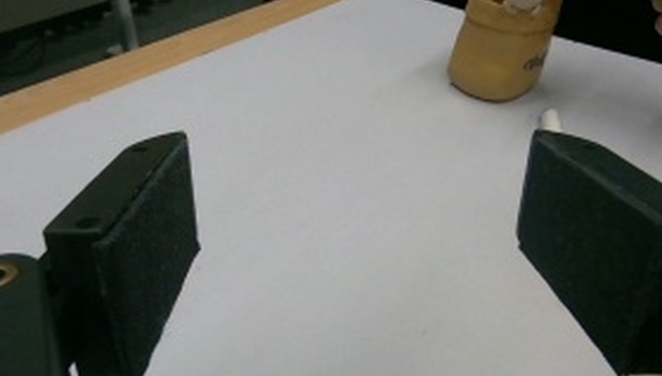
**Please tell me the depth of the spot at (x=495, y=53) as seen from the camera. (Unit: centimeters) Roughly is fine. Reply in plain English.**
Seen from the camera, the spot at (x=495, y=53) lies at a depth of 40 cm.

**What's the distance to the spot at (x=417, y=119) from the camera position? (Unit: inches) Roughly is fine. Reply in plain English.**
The depth of the spot at (x=417, y=119) is 16 in.

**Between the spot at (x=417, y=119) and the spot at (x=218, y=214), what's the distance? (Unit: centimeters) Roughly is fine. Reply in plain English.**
The spot at (x=417, y=119) and the spot at (x=218, y=214) sit about 18 cm from each other.

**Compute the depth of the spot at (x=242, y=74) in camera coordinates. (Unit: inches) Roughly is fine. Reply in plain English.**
The camera is separated from the spot at (x=242, y=74) by 18 in.

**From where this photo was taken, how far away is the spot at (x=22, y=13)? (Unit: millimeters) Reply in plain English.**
The z-distance from the camera to the spot at (x=22, y=13) is 1603 mm.

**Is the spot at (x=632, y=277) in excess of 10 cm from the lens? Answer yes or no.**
no

